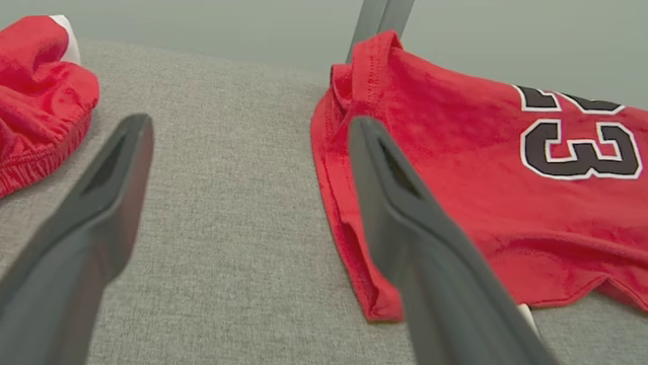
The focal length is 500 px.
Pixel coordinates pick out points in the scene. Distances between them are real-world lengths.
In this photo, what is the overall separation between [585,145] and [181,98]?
0.288m

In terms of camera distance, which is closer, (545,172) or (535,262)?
(535,262)

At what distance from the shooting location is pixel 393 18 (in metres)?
0.760

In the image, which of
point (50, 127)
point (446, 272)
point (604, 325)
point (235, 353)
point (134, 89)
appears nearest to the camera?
point (446, 272)

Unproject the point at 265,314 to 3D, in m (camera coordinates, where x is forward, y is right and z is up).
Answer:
(0.239, -0.028, -0.061)

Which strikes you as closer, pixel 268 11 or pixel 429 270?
pixel 429 270

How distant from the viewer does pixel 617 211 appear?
0.344 metres

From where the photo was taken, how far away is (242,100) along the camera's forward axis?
0.382 m

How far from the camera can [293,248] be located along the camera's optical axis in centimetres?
27.4

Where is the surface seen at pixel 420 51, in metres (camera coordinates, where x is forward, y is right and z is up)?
(0.801, 0.152, 0.209)

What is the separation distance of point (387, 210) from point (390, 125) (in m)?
0.267

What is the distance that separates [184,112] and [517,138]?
235 mm

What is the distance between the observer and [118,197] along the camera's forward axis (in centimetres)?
7.9

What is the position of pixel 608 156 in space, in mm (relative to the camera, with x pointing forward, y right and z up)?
(373, 192, 20)

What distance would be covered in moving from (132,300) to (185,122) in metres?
0.149

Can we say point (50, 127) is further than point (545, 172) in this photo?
No

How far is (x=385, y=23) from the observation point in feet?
2.492

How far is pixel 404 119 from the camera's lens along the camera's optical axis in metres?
0.356

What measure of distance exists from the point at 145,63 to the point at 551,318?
0.338m

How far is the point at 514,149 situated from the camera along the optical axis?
370 mm

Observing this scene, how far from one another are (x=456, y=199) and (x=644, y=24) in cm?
71.1

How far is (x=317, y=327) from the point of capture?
243mm

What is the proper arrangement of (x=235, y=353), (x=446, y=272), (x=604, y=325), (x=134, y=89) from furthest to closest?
1. (x=134, y=89)
2. (x=604, y=325)
3. (x=235, y=353)
4. (x=446, y=272)
